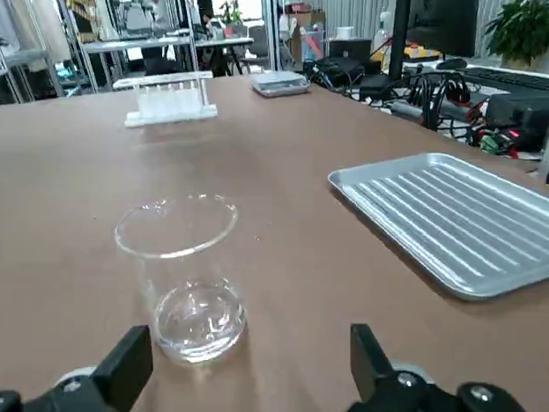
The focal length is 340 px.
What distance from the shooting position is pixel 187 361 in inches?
9.36

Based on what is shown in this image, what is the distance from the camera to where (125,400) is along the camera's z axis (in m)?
0.114

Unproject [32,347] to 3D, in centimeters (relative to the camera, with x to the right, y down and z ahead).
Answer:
(-18.6, 10.9, 25.9)

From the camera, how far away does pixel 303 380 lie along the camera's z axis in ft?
0.727

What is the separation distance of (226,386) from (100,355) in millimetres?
101

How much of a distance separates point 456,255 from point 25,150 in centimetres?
81.7

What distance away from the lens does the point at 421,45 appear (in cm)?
106.7

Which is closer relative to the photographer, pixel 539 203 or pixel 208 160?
pixel 539 203

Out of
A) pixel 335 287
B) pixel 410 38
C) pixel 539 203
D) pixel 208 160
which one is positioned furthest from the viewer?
pixel 410 38

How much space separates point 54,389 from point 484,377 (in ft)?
0.775

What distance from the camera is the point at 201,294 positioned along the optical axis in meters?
0.276

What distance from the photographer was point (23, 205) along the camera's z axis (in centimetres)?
47.9

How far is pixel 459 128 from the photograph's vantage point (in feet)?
2.102

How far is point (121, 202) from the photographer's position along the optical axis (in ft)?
1.532

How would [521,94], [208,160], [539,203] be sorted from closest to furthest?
[539,203] → [208,160] → [521,94]

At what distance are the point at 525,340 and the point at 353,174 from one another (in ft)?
0.906

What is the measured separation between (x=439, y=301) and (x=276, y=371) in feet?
0.469

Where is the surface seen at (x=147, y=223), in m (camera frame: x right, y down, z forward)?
(-0.091, 0.012, 0.244)

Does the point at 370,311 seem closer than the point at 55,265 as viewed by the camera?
Yes

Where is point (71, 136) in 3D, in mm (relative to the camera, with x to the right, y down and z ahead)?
(-467, -160, 778)

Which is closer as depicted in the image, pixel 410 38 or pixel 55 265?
pixel 55 265

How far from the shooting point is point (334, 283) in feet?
0.982

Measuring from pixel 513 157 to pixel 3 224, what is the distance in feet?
2.437
